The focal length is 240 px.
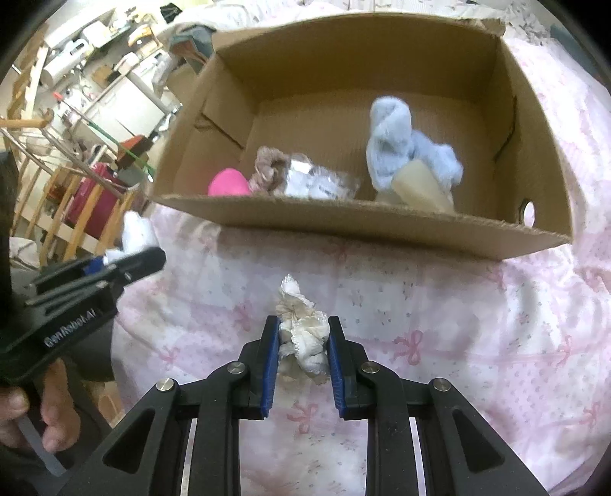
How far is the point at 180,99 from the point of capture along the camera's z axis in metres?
0.71

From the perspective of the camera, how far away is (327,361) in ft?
0.32

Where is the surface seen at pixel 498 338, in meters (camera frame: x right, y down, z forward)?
(0.131, 0.050, 0.112)

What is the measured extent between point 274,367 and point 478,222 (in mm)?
111

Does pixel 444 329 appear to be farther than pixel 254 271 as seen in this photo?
No

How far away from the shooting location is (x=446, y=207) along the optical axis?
0.405 ft

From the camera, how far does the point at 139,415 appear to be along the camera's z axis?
48 millimetres

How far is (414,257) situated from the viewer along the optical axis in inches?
6.20

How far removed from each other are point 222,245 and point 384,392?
0.650 ft

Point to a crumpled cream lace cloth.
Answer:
[302, 336]

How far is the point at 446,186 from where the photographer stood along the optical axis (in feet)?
0.42

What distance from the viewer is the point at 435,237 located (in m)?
0.12

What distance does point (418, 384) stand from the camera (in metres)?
0.07

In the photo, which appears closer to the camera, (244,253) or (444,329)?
(444,329)

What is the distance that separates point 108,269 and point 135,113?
274.2cm

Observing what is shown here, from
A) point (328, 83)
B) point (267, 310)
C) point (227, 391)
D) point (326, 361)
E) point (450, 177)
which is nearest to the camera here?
point (227, 391)

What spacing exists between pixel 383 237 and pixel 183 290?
0.20 m

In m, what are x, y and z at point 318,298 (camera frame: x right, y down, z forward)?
(0.011, 0.025, 0.173)
